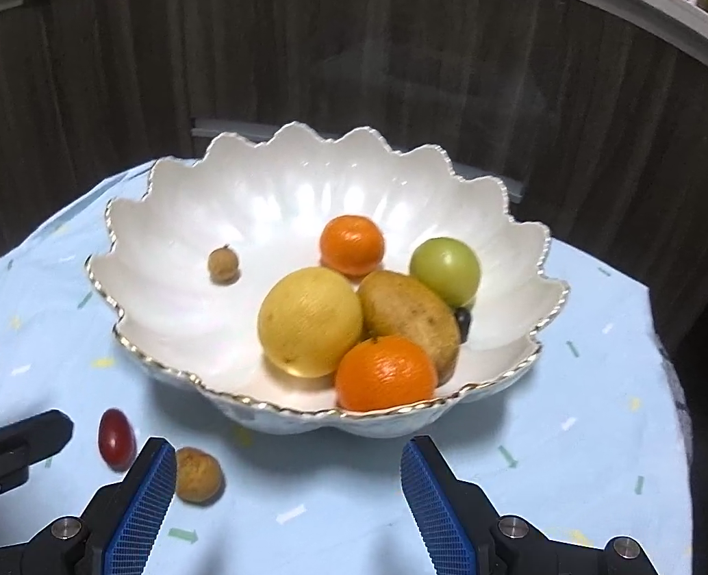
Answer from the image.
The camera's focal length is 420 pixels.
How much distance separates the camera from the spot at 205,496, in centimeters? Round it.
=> approximately 16 centimeters
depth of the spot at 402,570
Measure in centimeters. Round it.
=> approximately 16 centimeters
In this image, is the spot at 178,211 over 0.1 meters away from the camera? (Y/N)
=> Y
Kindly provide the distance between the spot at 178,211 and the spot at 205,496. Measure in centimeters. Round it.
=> approximately 21 centimeters
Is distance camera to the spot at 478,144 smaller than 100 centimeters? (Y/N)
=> Y
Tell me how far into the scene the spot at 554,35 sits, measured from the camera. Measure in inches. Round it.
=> approximately 18 inches
